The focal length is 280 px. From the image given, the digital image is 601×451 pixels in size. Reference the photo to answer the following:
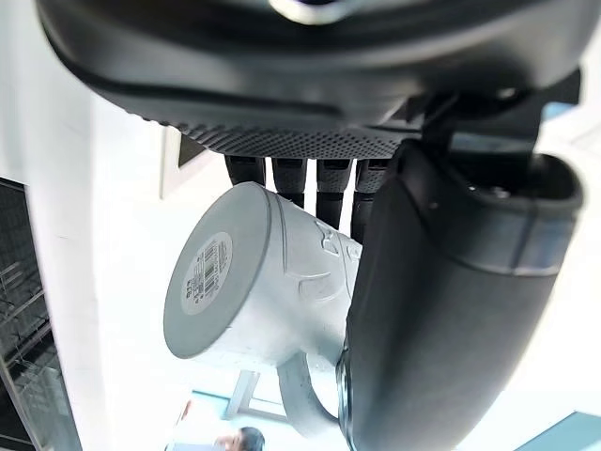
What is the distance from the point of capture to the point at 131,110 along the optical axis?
0.193ft

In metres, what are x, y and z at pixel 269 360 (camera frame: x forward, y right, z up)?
(0.095, -0.015, -0.041)

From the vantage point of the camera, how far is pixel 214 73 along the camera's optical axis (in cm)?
4.7

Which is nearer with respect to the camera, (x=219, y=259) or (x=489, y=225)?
(x=489, y=225)

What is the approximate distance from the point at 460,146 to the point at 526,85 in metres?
0.014

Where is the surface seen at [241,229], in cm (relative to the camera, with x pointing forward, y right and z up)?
(10.0, -2.6, 0.3)

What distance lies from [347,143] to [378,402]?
2.60 inches

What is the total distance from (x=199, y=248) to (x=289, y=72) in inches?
3.36

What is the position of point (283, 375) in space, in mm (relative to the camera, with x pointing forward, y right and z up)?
(94, -10, -46)

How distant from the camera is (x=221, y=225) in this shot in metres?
0.110

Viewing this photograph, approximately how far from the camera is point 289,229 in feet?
0.318

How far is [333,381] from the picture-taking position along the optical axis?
4.00 inches

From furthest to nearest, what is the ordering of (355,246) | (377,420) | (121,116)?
1. (121,116)
2. (355,246)
3. (377,420)

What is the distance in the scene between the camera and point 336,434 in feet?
0.298

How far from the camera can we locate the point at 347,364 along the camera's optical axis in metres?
0.076

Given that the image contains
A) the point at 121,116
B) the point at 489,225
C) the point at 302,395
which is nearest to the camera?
the point at 489,225

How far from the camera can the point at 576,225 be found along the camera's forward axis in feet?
0.141

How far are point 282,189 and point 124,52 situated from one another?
0.311 ft

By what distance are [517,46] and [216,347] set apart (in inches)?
3.81

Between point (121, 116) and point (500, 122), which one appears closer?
point (500, 122)

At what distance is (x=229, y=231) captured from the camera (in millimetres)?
105

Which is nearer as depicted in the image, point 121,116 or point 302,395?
point 302,395

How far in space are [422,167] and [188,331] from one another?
9.0cm
